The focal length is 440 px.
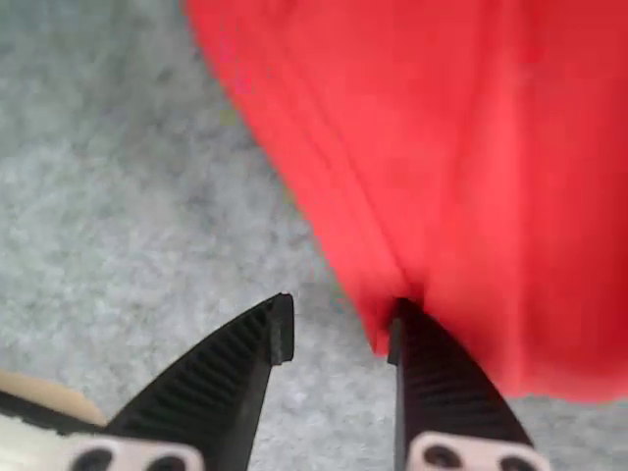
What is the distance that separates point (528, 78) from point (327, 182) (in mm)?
47

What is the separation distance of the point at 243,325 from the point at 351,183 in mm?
45

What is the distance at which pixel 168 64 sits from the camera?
0.09 m

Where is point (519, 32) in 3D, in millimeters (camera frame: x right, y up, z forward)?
(37, 38, 83)

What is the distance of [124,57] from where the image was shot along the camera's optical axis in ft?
0.31

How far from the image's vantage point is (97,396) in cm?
17.0

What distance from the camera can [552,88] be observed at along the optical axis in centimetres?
8.8

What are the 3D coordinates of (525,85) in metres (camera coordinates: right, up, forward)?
(0.040, 0.030, 0.088)

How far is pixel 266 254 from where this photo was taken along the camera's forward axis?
0.399 feet

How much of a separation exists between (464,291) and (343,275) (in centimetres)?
3.1

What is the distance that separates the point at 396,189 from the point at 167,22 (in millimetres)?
60

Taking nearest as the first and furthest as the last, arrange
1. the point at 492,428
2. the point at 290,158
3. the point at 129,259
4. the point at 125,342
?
the point at 492,428 → the point at 290,158 → the point at 129,259 → the point at 125,342

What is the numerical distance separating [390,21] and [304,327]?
3.45 inches

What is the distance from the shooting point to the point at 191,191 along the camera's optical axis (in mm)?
113

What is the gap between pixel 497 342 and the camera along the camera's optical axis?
116 mm

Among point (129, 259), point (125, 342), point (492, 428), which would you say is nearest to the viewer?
point (492, 428)

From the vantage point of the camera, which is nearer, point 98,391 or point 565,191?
point 565,191

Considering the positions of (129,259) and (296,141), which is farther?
(129,259)

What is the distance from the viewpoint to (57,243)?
12.7 centimetres

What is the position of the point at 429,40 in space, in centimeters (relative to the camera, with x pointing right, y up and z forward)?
(2.0, 3.8, 8.6)

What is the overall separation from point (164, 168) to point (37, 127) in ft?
0.10

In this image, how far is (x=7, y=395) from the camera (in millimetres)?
183
